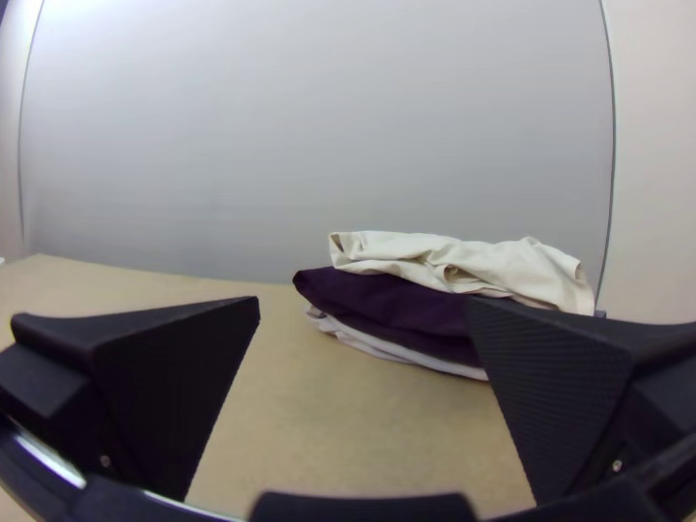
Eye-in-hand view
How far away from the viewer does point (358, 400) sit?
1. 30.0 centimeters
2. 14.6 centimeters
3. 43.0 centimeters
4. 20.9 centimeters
1. 30.0 centimeters

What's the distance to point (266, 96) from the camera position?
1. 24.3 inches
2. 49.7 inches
1. 24.3 inches

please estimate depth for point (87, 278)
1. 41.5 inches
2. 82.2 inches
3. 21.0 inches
3. 21.0 inches

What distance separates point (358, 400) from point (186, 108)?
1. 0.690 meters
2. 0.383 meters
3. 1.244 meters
1. 0.690 meters

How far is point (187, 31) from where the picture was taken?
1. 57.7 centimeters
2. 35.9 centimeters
1. 57.7 centimeters

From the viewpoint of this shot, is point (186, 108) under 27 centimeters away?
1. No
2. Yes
1. No

